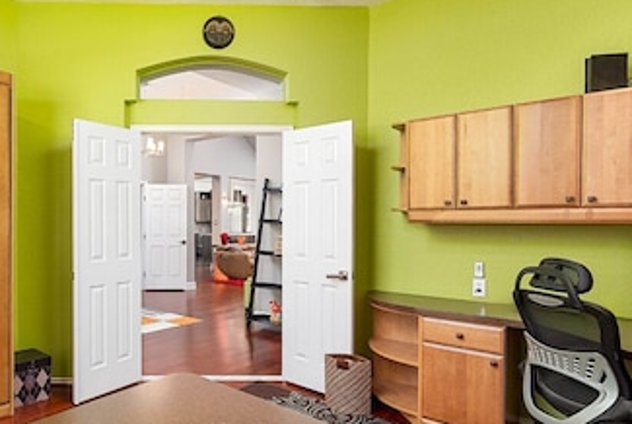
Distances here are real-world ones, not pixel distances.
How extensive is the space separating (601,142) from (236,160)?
30.9ft

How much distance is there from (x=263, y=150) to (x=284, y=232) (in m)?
3.28

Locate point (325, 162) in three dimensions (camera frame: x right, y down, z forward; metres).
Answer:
(0.03, -0.38, 3.97)

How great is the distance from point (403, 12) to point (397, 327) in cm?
246

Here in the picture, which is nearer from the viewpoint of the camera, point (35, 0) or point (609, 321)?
point (609, 321)

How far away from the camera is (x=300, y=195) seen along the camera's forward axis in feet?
13.5

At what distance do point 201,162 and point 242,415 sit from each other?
1004cm

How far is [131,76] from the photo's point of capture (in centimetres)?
381

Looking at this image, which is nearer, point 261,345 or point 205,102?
point 205,102

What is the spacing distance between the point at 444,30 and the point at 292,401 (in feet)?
9.74

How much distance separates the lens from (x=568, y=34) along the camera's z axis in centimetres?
361

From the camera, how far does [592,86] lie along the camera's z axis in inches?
129

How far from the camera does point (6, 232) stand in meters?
2.94

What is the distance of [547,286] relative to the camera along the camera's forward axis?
8.26 feet

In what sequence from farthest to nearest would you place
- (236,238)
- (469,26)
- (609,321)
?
(236,238) > (469,26) > (609,321)

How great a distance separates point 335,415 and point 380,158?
2057 millimetres

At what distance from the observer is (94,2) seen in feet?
12.3

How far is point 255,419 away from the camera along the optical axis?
1141 millimetres

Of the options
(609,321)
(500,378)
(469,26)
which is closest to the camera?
(609,321)

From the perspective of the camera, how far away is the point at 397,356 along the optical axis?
358cm

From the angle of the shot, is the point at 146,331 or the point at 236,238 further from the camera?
the point at 236,238

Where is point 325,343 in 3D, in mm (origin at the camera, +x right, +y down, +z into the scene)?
(33, 1026, 3905)

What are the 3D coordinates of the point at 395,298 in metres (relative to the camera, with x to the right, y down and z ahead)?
(0.53, 0.65, 3.84)
